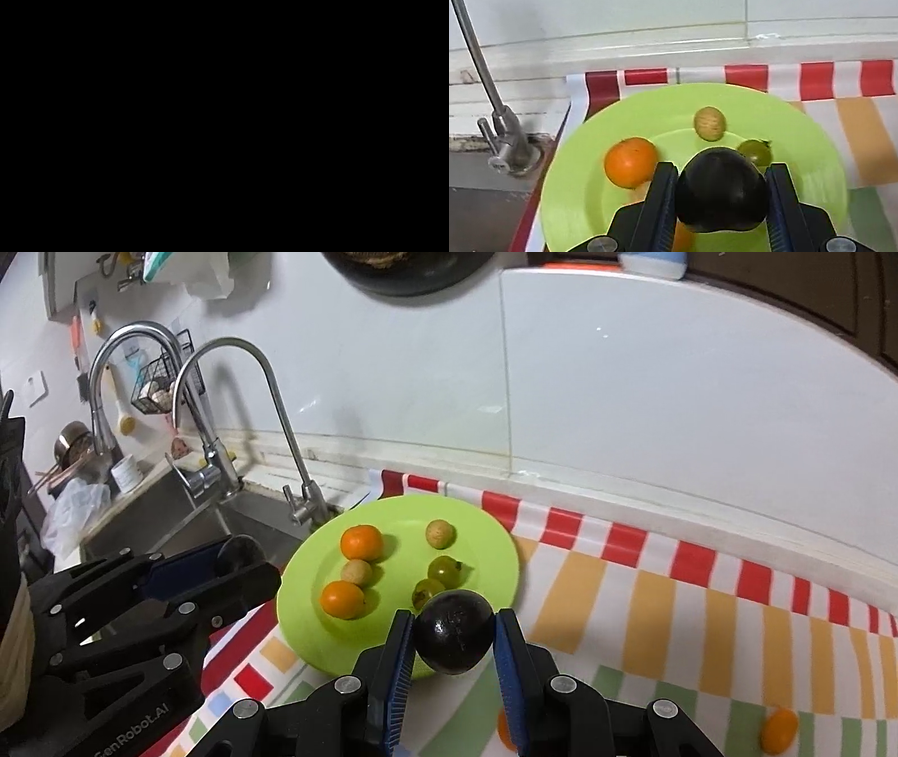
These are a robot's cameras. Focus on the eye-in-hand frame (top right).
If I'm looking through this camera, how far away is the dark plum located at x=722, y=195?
~4.2 inches.
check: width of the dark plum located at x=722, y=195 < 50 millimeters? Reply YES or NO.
YES.
